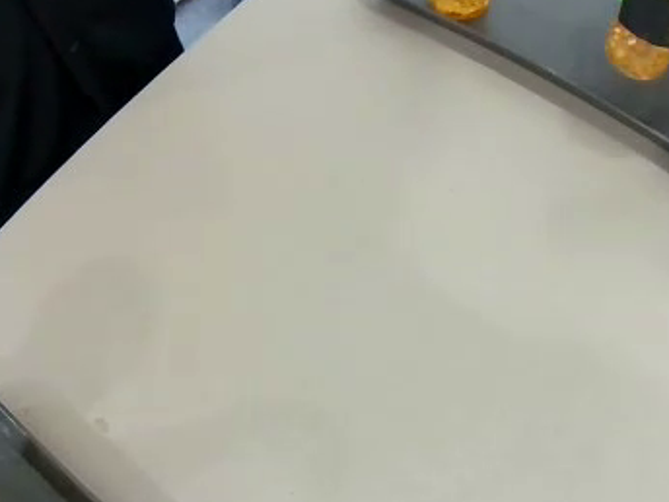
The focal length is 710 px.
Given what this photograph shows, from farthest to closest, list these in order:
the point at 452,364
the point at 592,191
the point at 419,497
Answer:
the point at 592,191, the point at 452,364, the point at 419,497

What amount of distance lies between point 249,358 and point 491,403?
0.550ft

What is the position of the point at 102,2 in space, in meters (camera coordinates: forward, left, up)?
(0.613, 0.216, 0.237)

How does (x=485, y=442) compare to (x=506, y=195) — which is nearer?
(x=485, y=442)

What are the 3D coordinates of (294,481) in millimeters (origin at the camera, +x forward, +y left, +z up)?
(436, 26, -148)

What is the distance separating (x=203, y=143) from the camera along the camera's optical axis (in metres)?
0.569

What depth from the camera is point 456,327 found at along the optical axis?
48.4 cm

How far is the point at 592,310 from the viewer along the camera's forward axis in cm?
48.7

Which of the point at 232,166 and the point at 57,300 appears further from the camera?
the point at 232,166

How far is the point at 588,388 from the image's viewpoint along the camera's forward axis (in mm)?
459

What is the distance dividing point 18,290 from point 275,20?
1.097 ft

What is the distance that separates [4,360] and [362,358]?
0.266 m

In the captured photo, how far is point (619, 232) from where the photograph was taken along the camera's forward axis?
0.517m

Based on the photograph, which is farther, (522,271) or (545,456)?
(522,271)

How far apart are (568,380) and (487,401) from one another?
0.061 meters

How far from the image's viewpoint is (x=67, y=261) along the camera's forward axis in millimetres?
520

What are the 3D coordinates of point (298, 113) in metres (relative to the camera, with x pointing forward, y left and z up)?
(0.580, 0.030, 0.115)

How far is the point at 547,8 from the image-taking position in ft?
2.072

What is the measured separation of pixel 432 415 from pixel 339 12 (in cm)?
38.4

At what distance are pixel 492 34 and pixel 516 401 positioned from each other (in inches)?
13.40

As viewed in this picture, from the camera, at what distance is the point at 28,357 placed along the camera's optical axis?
1.584ft

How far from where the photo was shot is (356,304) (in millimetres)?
495

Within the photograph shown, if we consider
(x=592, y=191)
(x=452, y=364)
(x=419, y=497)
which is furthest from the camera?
(x=592, y=191)
